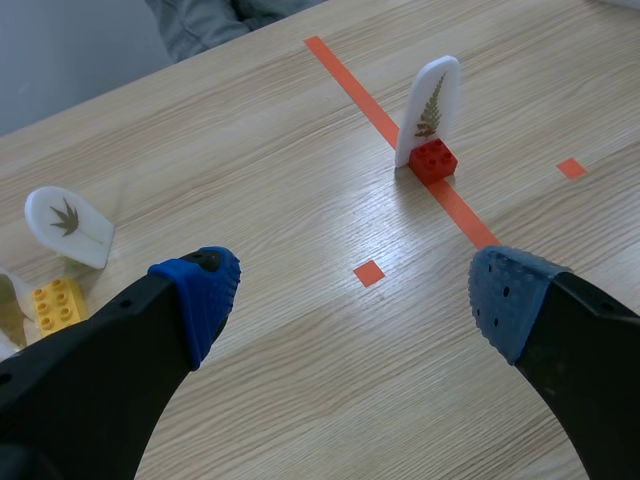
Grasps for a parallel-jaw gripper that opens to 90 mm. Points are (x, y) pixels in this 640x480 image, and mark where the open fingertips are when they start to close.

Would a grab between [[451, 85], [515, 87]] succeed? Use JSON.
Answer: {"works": false, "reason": "finger_hits_object"}

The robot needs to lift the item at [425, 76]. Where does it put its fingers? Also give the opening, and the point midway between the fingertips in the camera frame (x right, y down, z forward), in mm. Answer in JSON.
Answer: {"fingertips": [[403, 90], [465, 91]], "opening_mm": 51, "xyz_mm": [93, -131, 326]}

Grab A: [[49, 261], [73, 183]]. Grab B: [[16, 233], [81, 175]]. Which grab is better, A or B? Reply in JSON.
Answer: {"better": "A", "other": "slips"}

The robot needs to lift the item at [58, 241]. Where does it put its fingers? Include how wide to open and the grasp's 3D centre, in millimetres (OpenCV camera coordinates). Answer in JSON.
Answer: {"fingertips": [[47, 265], [68, 180]], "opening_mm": 83, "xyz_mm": [-213, -22, 313]}

